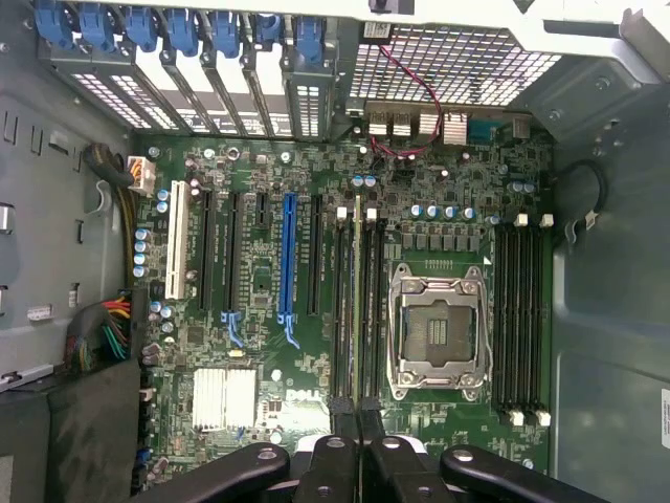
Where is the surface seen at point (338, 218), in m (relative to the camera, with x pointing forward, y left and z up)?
(0.302, -0.003, 0.028)

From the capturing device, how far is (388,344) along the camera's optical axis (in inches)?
12.44

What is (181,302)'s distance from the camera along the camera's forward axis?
31.2cm

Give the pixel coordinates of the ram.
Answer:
(357, 304)

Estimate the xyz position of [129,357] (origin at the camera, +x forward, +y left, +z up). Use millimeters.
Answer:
(284, 142, -70)

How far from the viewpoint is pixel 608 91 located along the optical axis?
216 millimetres

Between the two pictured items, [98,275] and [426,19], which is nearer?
[426,19]

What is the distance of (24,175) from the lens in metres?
0.20

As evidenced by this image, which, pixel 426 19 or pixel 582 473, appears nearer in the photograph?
pixel 426 19

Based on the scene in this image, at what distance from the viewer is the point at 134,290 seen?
0.29 meters

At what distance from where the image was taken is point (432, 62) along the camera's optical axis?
0.24 metres

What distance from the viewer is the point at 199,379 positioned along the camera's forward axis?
0.30 metres

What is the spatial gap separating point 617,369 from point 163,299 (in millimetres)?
312

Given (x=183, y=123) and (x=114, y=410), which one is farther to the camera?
(x=183, y=123)

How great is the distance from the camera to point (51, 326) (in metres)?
0.23

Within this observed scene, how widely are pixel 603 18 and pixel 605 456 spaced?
25.5cm

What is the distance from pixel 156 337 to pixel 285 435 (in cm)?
12.2

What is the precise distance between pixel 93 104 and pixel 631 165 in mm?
337

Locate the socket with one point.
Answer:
(436, 330)
